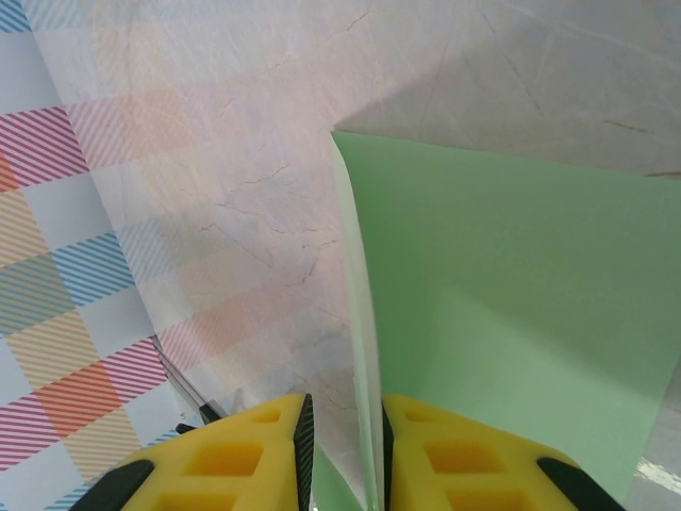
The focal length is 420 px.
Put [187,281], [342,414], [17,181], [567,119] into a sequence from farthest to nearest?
[17,181]
[187,281]
[342,414]
[567,119]

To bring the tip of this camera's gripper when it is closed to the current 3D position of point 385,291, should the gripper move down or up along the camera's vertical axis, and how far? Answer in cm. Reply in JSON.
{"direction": "up", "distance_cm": 2.4}

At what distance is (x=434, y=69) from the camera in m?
0.095

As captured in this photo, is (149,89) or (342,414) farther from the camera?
(149,89)

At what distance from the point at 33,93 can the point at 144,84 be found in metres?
0.386

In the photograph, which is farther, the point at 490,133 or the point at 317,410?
the point at 317,410

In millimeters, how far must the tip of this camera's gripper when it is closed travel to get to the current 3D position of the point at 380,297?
51

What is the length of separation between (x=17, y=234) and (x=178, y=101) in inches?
17.79

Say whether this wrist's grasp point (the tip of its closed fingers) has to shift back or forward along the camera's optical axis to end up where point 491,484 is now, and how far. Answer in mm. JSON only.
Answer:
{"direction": "back", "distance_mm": 37}

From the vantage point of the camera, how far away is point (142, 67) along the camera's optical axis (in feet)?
0.785

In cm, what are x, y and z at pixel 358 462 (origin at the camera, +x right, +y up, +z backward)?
(1.2, -10.5, -21.3)

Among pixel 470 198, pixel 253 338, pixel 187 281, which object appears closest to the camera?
pixel 470 198

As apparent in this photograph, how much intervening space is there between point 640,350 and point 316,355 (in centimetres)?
14.3

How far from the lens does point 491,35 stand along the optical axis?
0.083 meters

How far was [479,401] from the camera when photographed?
12.0 centimetres

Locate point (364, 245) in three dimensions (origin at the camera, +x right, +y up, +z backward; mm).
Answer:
(9, 4, -133)

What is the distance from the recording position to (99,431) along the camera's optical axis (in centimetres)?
62.8

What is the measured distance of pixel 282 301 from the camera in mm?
210

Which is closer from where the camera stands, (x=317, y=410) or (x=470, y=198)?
(x=470, y=198)

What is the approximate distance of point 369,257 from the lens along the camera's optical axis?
134 millimetres

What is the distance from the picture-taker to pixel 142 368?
654mm

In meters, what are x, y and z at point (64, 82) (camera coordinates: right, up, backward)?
(-0.283, 0.182, -0.432)

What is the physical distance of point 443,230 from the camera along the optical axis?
0.354ft

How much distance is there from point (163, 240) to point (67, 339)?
350 millimetres

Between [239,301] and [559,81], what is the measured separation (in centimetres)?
21.8

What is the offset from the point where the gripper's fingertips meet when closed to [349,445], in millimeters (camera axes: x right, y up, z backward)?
(6, -62, -121)

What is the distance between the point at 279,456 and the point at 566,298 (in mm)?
67
